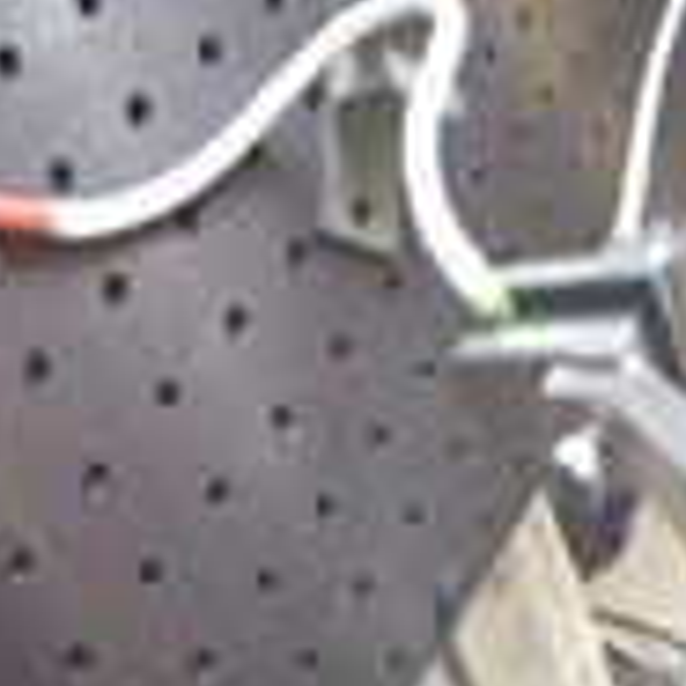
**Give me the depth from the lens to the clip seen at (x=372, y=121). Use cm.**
Maybe 22.4cm.

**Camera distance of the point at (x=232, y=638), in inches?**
Around 8.0in.

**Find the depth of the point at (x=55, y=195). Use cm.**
The point at (x=55, y=195) sits about 18.9cm away.

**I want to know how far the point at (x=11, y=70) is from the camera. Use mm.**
I'd estimate 181mm.

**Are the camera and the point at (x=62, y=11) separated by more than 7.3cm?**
yes

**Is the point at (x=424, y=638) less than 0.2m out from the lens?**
no

